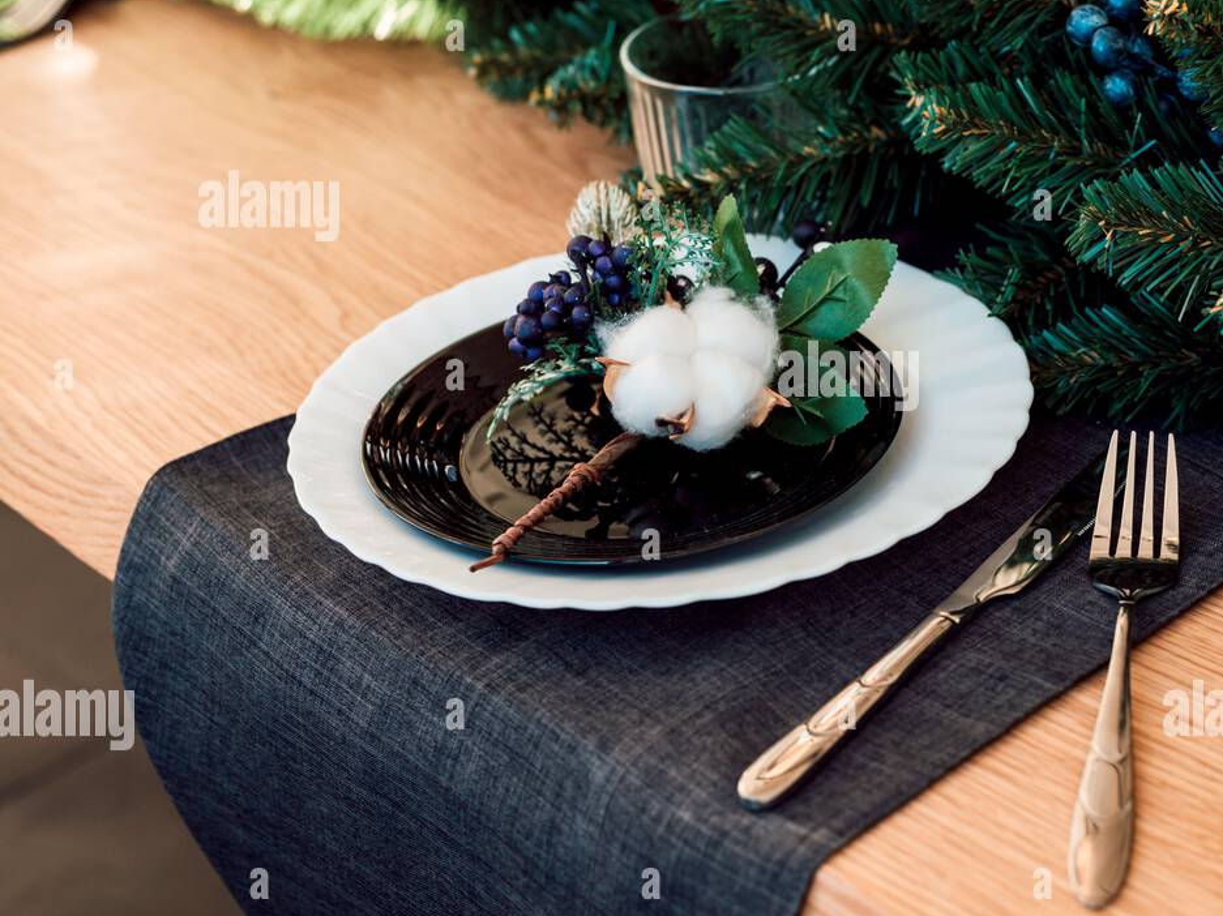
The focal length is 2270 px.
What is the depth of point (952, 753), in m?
0.750
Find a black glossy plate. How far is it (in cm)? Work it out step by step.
Pixel: (569, 432)
Edge pixels: (366, 446), (854, 483)
Span in pixels = √((854 - 366)² + (483 - 446)²) = 489 px
Actual span ≈ 18.2 cm
Distance from the camera = focal length × actual span / span in pixels = 2270 × 18.2 / 489 = 84.5 cm
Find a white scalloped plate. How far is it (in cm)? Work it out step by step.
Pixel: (819, 543)
Edge pixels: (294, 478), (1022, 427)
Span in pixels = √((1022 - 294)² + (478 - 427)²) = 730 px
Actual span ≈ 27.5 cm
Distance from the camera = focal length × actual span / span in pixels = 2270 × 27.5 / 730 = 85.5 cm
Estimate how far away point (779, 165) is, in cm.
98.8
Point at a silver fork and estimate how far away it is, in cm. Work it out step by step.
Pixel: (1114, 714)
Edge pixels: (1093, 907), (1151, 435)
Span in pixels = √((1151 - 1093)² + (907 - 435)²) = 476 px
Actual span ≈ 15.4 cm
Distance from the camera = focal length × actual span / span in pixels = 2270 × 15.4 / 476 = 73.4 cm
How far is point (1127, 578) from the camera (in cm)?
81.9
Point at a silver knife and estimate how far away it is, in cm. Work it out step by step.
Pixel: (920, 642)
Edge pixels: (744, 801), (1100, 479)
Span in pixels = √((1100 - 744)² + (801 - 479)²) = 480 px
Actual span ≈ 16.8 cm
Distance from the camera = focal length × actual span / span in pixels = 2270 × 16.8 / 480 = 79.5 cm
